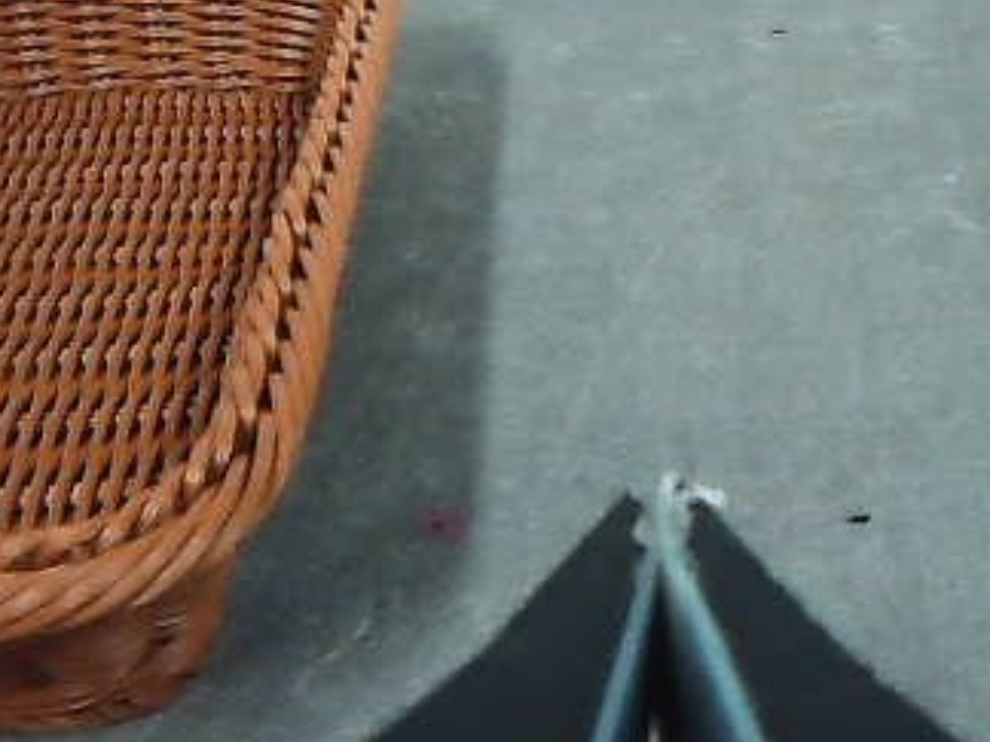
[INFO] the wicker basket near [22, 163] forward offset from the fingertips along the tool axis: 0.256 m
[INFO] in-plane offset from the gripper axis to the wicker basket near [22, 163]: left: 0.182 m and down: 0.043 m
